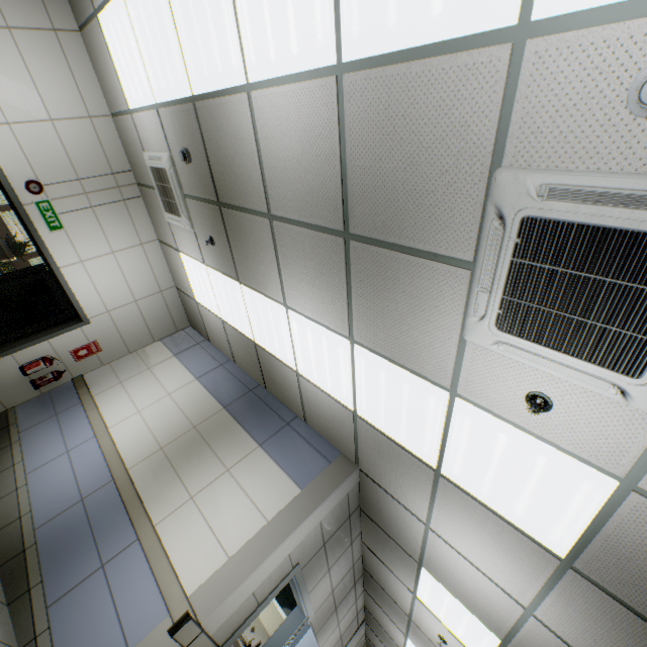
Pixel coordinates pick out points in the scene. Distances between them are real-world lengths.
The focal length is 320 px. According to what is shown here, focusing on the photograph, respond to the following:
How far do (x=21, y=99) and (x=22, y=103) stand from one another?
46mm

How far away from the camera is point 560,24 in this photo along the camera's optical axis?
1.20 meters

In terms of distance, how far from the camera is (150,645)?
284 centimetres

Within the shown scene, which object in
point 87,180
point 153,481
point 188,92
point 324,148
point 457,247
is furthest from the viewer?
point 87,180

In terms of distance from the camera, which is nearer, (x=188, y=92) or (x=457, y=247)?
(x=457, y=247)

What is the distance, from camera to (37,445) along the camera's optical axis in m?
4.84

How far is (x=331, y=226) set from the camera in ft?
8.36

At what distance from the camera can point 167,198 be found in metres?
4.71

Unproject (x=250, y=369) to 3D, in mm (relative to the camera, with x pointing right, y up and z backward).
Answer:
(-1254, -787, -5535)

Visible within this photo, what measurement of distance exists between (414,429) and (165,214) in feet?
15.6

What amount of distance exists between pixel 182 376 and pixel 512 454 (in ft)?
17.4

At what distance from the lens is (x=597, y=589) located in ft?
7.19

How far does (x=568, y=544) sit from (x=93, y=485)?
5110 millimetres

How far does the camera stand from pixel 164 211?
5.05m

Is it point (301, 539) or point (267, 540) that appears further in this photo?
point (301, 539)

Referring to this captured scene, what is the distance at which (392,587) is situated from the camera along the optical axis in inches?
201

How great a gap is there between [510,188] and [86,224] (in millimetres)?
6241

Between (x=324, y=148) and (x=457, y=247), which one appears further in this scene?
(x=324, y=148)

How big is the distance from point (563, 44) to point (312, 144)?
1.49 meters

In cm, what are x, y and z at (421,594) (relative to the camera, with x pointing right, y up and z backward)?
(133, -370, -441)

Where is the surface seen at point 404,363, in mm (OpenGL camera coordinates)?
(657, -323, -2613)

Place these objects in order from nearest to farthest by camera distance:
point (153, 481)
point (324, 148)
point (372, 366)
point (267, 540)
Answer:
point (324, 148)
point (372, 366)
point (267, 540)
point (153, 481)

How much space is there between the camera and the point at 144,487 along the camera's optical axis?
13.5ft
